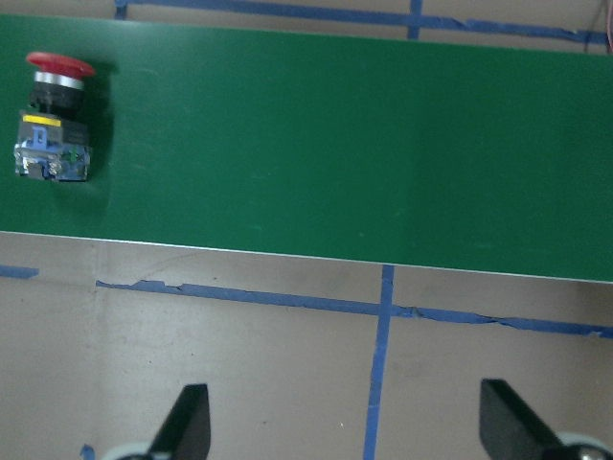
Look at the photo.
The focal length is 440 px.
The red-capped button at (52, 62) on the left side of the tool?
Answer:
yes
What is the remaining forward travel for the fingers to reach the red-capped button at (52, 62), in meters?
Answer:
The red-capped button at (52, 62) is 0.139 m ahead.
